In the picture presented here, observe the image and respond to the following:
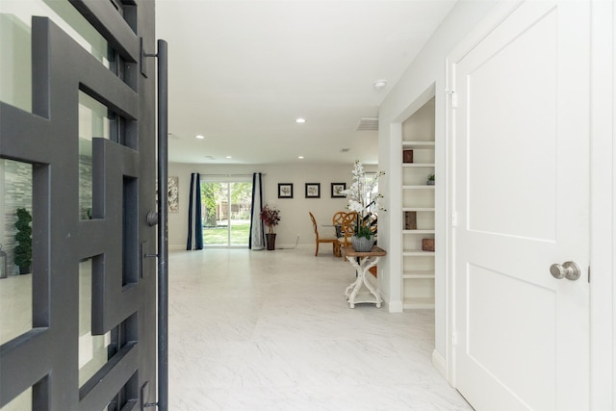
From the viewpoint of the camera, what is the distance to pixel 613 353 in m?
1.01

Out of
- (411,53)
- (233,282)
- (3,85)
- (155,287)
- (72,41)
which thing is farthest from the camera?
(233,282)

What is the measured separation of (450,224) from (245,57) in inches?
81.3

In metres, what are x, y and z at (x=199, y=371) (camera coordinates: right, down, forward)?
(-0.77, 1.17, 2.18)

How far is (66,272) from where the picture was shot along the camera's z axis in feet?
1.95

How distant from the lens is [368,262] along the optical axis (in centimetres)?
393

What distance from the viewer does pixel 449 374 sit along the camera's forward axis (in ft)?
6.59

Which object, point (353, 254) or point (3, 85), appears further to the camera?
point (353, 254)

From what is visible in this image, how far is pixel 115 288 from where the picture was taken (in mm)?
746

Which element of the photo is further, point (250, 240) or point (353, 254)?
point (250, 240)

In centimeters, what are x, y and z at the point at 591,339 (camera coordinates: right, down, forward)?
(99, 47, 108)

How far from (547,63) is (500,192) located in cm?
59

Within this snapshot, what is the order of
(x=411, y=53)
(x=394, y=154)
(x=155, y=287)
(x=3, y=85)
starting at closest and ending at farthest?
(x=3, y=85) < (x=155, y=287) < (x=411, y=53) < (x=394, y=154)

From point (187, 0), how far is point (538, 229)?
2232 mm

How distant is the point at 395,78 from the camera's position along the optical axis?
3.01 metres

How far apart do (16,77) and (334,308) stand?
342 cm

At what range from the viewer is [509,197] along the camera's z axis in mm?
1491

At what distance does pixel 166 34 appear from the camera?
2.21m

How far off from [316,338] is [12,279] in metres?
2.49

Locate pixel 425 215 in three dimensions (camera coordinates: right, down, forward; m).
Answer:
(1.44, 0.12, 3.76)

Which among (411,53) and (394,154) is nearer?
(411,53)

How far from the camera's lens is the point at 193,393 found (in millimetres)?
1916

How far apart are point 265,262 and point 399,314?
153 inches
